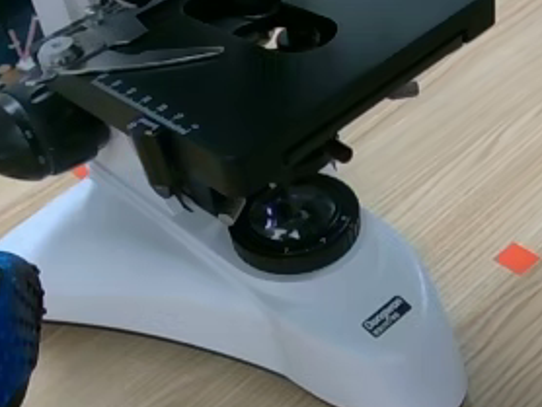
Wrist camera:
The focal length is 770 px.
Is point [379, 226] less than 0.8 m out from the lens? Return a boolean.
True
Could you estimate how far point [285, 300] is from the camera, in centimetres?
Approximately 36.0 cm.
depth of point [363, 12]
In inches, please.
Maybe 12.1 in.
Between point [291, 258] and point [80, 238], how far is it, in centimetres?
Around 13.8 cm.
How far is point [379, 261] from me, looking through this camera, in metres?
Point [379, 261] sits about 0.372 m away.
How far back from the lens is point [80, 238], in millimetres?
About 432 mm.
